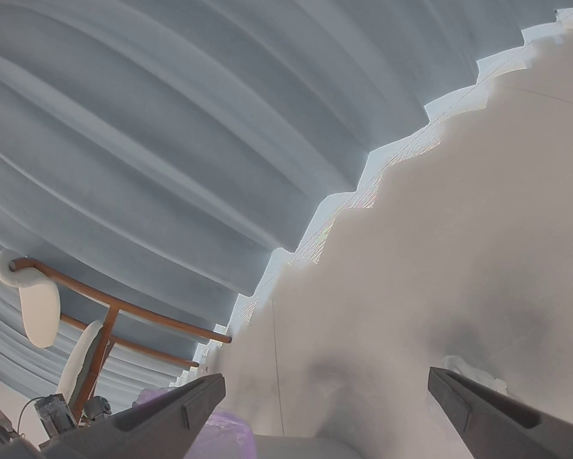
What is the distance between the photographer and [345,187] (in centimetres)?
54.1

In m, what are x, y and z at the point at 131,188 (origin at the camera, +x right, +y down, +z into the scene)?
(-0.414, -0.120, 0.544)

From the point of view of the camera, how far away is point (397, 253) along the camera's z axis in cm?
35.6

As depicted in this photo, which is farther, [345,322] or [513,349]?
[345,322]

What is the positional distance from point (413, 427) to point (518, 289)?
216 mm

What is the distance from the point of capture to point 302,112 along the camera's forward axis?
46.0cm

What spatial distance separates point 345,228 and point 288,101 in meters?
0.319

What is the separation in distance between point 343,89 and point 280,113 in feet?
0.531

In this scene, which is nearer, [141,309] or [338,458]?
[338,458]

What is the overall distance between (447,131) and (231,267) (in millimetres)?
677

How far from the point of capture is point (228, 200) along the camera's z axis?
1.712 ft

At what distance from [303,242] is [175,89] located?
0.505 metres

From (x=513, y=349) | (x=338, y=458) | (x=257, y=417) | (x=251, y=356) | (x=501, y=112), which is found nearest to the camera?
(x=513, y=349)

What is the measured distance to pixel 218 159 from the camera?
1.684 ft

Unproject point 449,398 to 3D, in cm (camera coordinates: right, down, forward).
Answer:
(6.3, 6.5, 5.5)

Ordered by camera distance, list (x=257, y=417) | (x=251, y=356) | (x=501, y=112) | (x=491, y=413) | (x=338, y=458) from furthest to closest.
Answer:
(x=251, y=356)
(x=257, y=417)
(x=501, y=112)
(x=338, y=458)
(x=491, y=413)

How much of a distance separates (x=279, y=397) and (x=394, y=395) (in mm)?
276

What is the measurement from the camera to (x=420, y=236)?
331mm

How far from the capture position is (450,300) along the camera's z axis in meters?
0.229

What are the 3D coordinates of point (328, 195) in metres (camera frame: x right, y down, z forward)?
(0.118, -0.098, 0.624)

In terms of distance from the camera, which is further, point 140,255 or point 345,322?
point 140,255

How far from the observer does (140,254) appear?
2.127 feet

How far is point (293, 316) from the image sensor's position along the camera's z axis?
0.511 meters
